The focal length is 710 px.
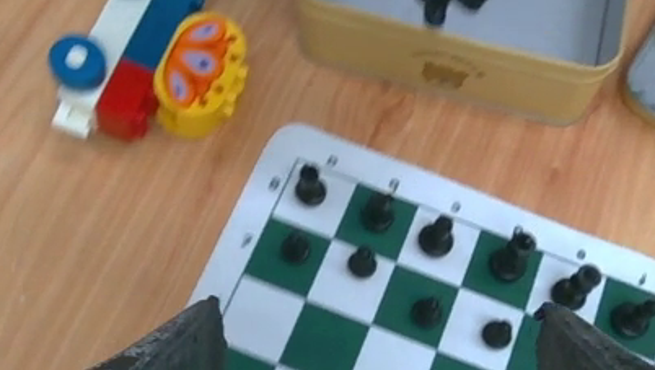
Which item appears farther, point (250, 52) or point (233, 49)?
point (250, 52)

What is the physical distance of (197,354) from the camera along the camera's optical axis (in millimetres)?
125

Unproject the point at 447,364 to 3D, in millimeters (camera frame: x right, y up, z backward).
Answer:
(63, -93, -358)

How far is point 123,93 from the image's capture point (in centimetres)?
37.9

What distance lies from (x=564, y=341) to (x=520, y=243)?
253mm

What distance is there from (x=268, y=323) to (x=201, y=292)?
3.9 centimetres

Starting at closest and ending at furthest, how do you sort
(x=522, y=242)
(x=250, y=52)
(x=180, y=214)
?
(x=522, y=242)
(x=180, y=214)
(x=250, y=52)

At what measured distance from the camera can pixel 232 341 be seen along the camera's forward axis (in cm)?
36.5

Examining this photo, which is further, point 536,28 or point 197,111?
point 536,28

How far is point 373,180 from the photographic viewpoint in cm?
40.2

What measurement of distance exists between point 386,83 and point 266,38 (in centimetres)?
7.9

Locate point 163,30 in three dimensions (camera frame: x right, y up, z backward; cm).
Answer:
(-8.7, 8.3, -39.6)

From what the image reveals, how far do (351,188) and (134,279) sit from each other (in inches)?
4.99

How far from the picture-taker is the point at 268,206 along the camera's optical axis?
396mm

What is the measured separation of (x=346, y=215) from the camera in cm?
39.3

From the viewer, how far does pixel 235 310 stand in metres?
0.372

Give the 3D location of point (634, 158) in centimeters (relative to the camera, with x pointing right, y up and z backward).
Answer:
(18.3, 1.6, -40.7)

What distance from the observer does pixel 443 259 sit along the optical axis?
382 mm

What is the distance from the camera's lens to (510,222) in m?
0.390

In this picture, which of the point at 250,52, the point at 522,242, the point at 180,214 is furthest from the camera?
the point at 250,52

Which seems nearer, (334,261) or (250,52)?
(334,261)

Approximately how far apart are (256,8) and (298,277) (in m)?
0.177

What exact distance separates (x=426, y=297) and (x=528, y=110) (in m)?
0.128
